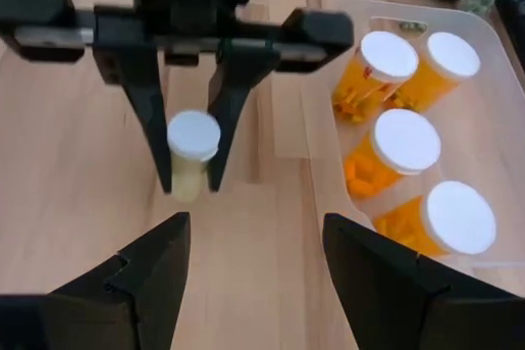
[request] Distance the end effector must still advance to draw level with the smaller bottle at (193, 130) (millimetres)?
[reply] 57 millimeters
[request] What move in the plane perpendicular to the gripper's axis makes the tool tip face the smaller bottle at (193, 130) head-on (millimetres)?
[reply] left: 28 millimeters, then up: 18 millimeters
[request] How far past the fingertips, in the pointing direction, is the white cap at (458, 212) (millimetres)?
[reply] 79 millimeters
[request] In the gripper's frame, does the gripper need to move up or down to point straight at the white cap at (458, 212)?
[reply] down
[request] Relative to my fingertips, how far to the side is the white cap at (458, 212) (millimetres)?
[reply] right: 126 millimeters
